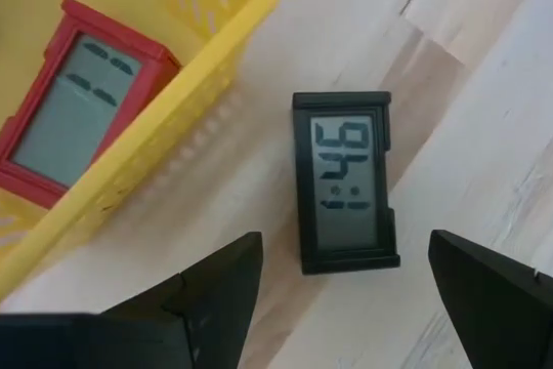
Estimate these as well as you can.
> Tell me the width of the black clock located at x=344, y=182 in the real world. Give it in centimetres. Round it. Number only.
3
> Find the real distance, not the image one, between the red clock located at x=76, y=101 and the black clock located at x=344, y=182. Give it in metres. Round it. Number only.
0.09
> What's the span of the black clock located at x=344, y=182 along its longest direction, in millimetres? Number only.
62
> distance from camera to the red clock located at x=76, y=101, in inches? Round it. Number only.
4
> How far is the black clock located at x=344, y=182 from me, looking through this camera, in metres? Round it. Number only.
0.12
